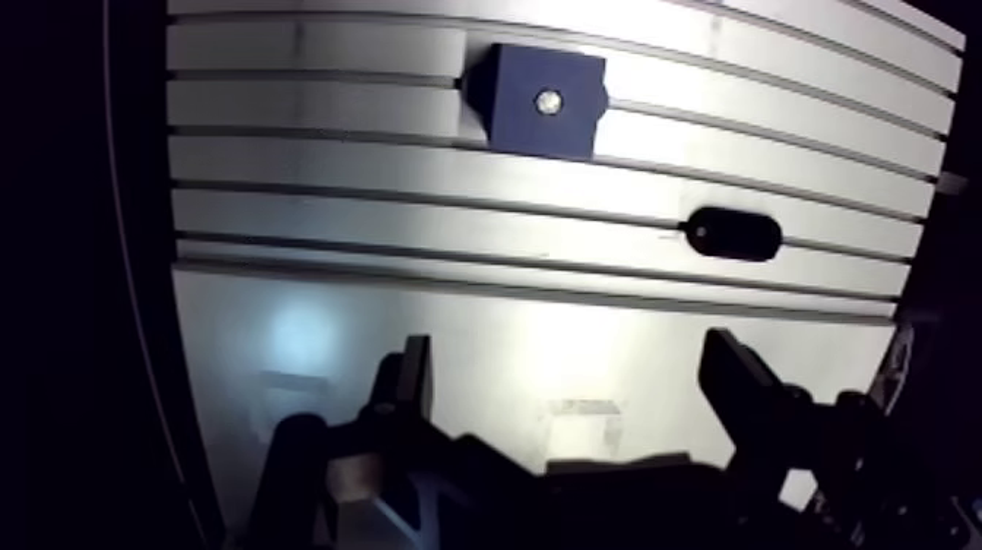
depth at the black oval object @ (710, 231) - 47.1cm
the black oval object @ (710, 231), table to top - 2.9cm
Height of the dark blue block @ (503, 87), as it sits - 7.2cm
